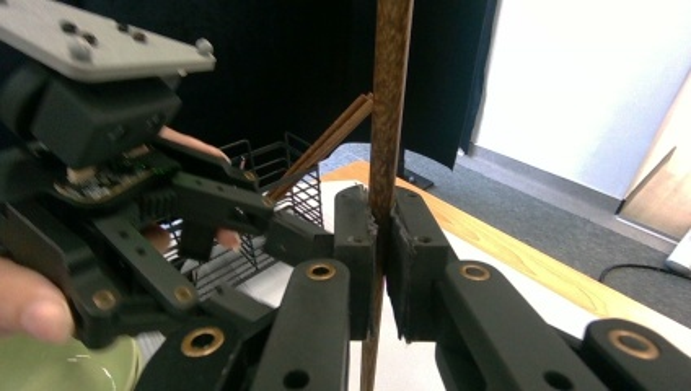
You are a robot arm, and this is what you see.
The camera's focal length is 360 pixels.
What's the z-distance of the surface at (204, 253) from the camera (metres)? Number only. 0.199
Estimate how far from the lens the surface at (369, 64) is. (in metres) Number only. 1.457
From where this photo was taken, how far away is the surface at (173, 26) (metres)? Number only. 0.975
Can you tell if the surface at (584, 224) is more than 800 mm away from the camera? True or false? True.
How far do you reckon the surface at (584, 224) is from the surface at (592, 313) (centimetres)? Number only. 136.1
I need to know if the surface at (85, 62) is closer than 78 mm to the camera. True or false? False.
